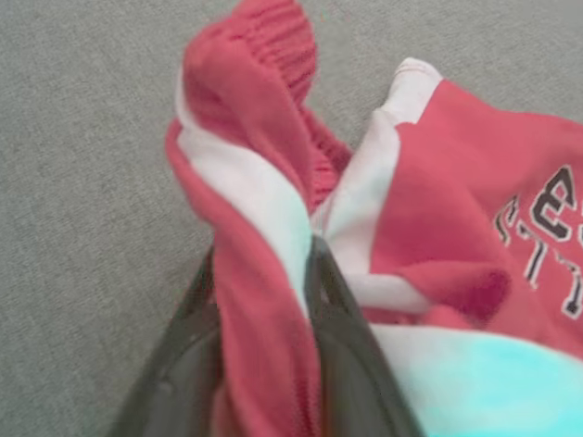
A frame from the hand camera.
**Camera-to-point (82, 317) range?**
14.2 cm

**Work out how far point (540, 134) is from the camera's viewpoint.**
16.3 cm

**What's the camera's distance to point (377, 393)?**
6.6 cm

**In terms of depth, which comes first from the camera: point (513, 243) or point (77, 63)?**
point (513, 243)

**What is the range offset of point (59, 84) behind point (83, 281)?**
4.3 cm

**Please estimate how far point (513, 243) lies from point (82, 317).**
13.7 cm

